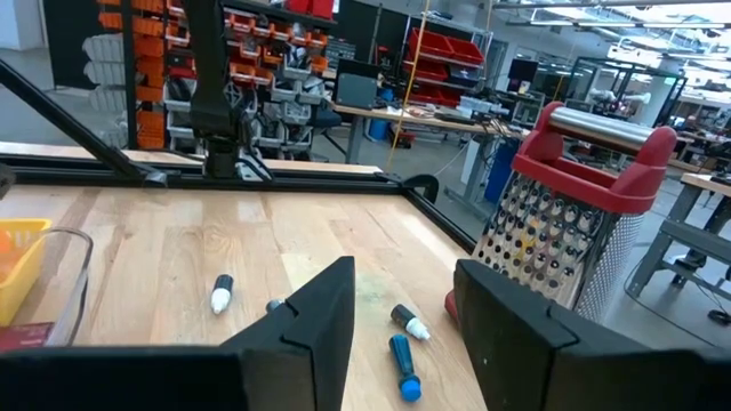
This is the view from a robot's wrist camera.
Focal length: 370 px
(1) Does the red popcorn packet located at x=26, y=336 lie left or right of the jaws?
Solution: Left.
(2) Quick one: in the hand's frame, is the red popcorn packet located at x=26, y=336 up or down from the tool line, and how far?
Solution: Down 12.2cm.
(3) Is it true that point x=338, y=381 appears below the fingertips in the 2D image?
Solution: Yes.
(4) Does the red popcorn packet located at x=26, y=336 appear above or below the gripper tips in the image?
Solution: Below.
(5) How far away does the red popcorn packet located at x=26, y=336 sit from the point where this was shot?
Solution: Around 25.9cm.
